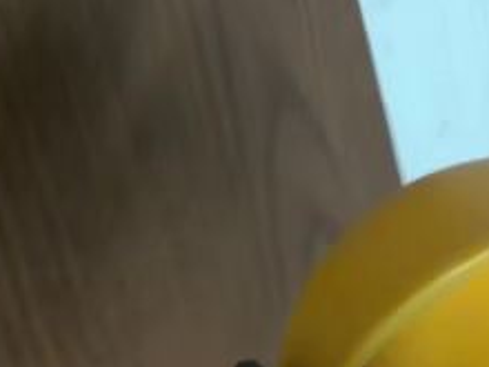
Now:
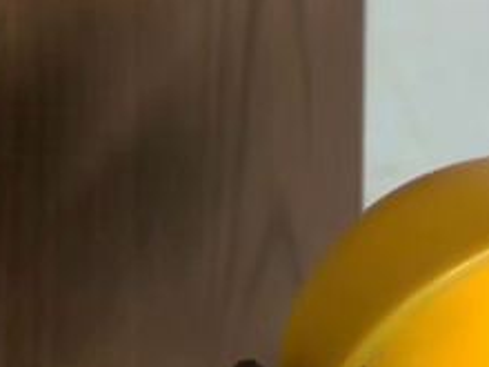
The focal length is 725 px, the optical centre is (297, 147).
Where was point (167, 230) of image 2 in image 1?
[162, 117]
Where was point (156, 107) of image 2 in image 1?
out of view
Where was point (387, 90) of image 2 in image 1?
out of view
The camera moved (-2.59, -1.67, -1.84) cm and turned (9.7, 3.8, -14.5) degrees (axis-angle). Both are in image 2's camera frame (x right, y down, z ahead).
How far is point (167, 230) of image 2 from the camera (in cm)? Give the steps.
In image 1: (162, 117)
Lens distortion: small
Corrected for the turn = (162, 117) rotated by (-9.7, -3.8, 14.5) degrees = (108, 200)
Disparity in x = 108 - 167 = -59 px
Pixels from centre = 108 - 297 = -189 px
Depth = (focal length × move right - pixels from centre × move ahead) / disparity = (725 × (-2.59) - (-189) × (-1.84)) / (-59) = (-1877.75 - 347.76) / (-59) = -2225.51 / (-59) = 37.7 cm
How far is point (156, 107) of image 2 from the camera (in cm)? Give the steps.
In image 1: out of view, so can't triangulate
Estimated depth ≈ 36.6 cm
